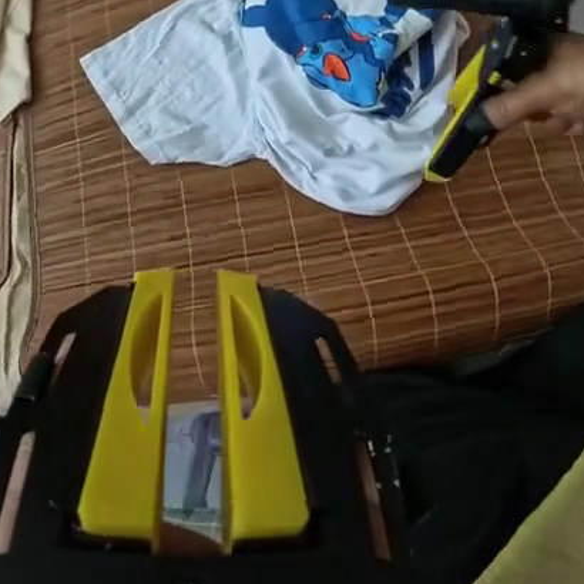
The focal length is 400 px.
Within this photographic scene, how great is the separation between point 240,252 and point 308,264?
8.3cm

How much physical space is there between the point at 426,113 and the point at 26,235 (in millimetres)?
560

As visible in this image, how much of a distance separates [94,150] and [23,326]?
0.266 metres

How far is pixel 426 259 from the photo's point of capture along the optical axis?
0.473m

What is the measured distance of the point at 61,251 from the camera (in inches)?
18.63

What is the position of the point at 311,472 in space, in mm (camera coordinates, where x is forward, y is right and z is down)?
(72, 5, 33)

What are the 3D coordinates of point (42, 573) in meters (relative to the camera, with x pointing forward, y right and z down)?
(0.041, -0.033, 0.042)

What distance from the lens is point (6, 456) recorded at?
2.26 inches

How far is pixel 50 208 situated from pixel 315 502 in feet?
1.824

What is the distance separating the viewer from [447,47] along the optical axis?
1.479 ft

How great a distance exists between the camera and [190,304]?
17.84 inches

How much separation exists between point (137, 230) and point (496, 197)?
465 millimetres

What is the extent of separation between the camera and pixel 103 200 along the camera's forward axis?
1.582ft

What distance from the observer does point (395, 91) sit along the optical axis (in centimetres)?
45.0

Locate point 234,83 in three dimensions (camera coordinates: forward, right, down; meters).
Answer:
(0.486, -0.066, -0.276)

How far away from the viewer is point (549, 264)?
1.529 ft

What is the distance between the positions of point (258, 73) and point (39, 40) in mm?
388

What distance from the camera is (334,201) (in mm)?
466
